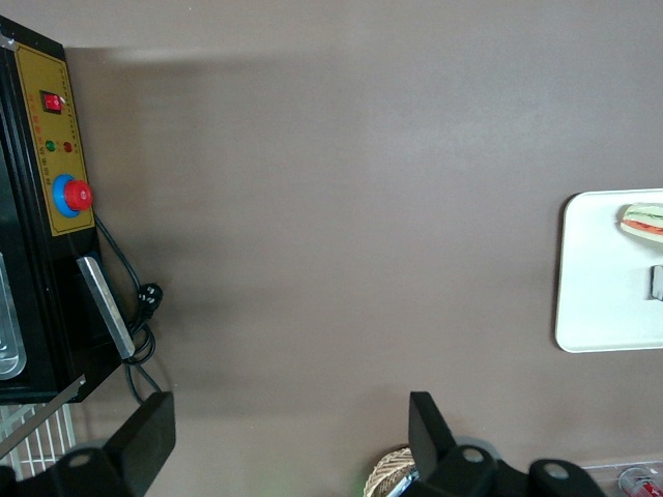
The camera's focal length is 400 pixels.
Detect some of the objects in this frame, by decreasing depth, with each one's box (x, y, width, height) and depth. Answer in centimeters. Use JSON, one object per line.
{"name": "white wire rack", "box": [0, 404, 76, 76], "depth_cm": 64.1}
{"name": "wicker basket", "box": [364, 447, 53, 50], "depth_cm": 64.0}
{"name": "white tray", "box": [555, 189, 108, 164], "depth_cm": 62.1}

